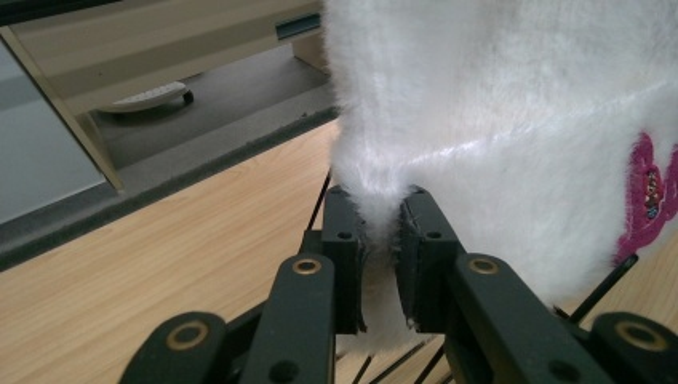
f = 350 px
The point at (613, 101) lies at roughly 0.14 m from the camera.
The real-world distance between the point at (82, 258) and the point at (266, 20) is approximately 1.21 m.
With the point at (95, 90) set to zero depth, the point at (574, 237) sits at -0.94 m.
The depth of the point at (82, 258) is 0.36 m.
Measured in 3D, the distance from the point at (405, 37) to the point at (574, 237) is 0.14 m.
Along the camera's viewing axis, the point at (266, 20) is 1.32 m out.
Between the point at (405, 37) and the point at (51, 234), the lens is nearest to the point at (405, 37).
